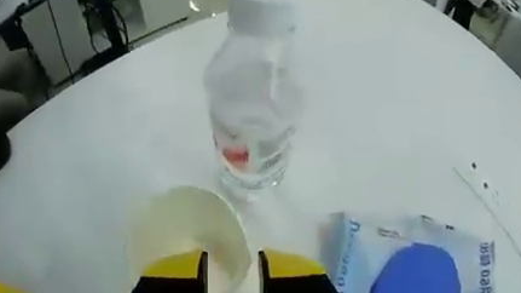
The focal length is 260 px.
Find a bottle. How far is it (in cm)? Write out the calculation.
Location: (255, 107)
Endpoints: (205, 85), (295, 81)
Apparent size = √((295 - 205)² + (85 - 81)²) = 90 px
Real size ≈ 4.9 cm
Depth = focal length × real size / apparent size = 260 × 4.9 / 90 = 14.2 cm
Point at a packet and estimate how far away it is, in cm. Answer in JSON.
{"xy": [417, 280], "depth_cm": 15.4}
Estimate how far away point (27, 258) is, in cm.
18.7
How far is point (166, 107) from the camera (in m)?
0.294
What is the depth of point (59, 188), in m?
0.235
